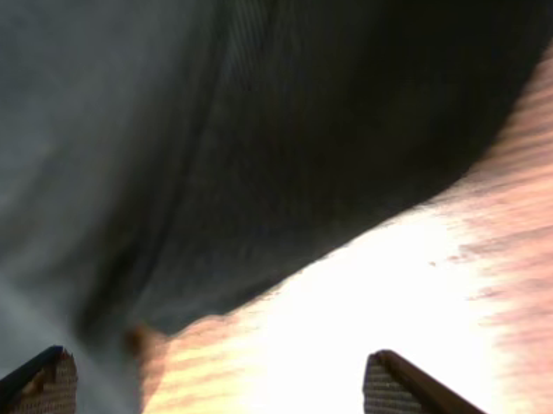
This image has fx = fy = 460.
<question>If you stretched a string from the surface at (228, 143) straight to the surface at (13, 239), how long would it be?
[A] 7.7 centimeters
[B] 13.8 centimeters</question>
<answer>A</answer>
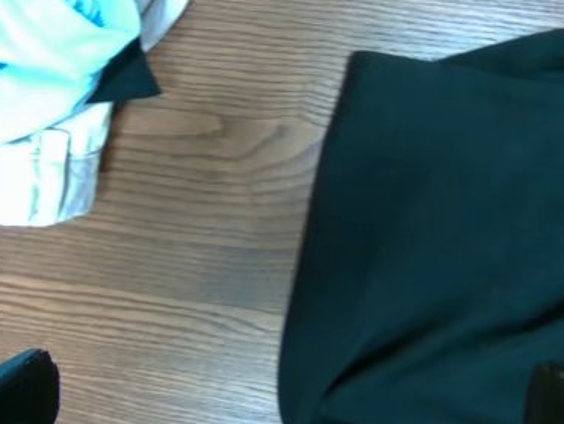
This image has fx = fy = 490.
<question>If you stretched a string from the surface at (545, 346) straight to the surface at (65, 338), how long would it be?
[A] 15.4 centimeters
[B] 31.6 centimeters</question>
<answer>B</answer>
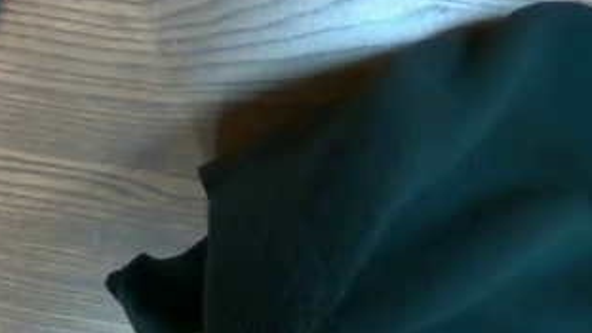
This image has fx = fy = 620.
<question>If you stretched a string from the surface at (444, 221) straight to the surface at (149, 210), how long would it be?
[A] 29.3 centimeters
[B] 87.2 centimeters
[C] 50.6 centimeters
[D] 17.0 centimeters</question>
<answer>D</answer>
